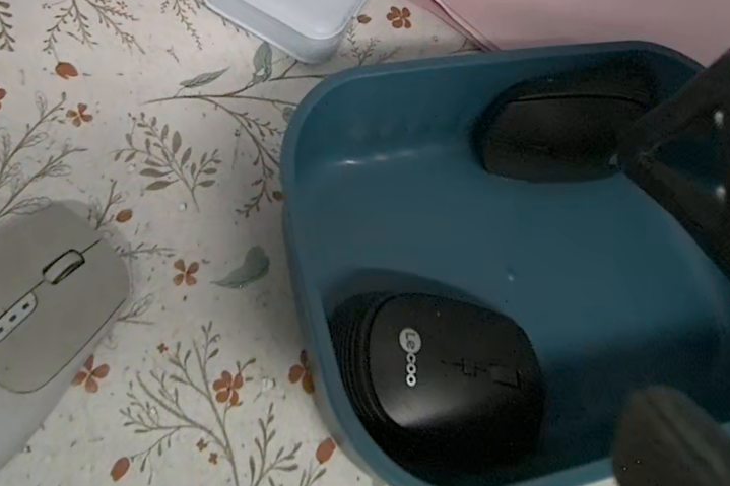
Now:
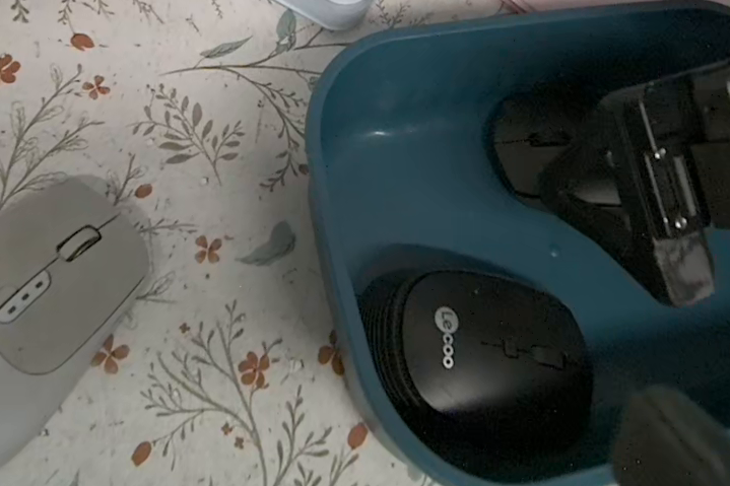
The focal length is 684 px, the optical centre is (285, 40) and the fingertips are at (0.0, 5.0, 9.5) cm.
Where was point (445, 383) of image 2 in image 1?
[407, 399]
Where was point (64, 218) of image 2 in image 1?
[48, 242]
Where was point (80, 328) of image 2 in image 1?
[64, 348]
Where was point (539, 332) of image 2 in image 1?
[496, 351]
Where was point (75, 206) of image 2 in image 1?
[59, 230]
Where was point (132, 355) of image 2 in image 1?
[112, 374]
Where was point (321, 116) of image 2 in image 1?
[296, 144]
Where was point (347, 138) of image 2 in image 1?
[321, 166]
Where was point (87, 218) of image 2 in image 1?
[71, 242]
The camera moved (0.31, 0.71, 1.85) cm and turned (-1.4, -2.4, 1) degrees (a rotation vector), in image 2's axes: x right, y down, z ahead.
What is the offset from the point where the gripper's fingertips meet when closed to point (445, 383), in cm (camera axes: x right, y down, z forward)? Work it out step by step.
Match in image 1: (407, 399)
Lens distortion: small
With the camera's turn undone = (407, 399) rotated by (1.4, 2.4, -1) degrees = (441, 378)
Shift in y = 378 - 383 = -5 px, too small to triangulate
Depth by eye ~ 25.1 cm
Right of the camera ~ 5.8 cm
Down from the camera ~ 11.8 cm
Offset = (right, down, depth) - fingertips = (5.8, 11.8, 25.1) - (0.0, 5.0, 9.5) = (5.8, 6.8, 15.6) cm
Is that point where the fingertips would close? no
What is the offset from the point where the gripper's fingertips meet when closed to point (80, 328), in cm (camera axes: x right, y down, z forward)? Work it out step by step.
Match in image 1: (64, 348)
Lens distortion: small
With the camera's turn undone = (64, 348) rotated by (1.4, 2.4, -1) degrees = (102, 328)
Shift in x = 102 - 80 = 22 px
Pixels from centre = 102 - 285 = -183 px
Depth = (focal length * move right - pixels from centre * move ahead) / shift = (684 * 0.31 - (-183) * 1.85) / 22 = (212.04 - (-338.55)) / 22 = 550.59 / 22 = 25.0 cm
Right of the camera ~ -7.5 cm
Down from the camera ~ 9.9 cm
Offset = (right, down, depth) - fingertips = (-7.5, 9.9, 25.0) - (0.0, 5.0, 9.5) = (-7.5, 4.9, 15.5) cm
Is that point where the fingertips would close? no
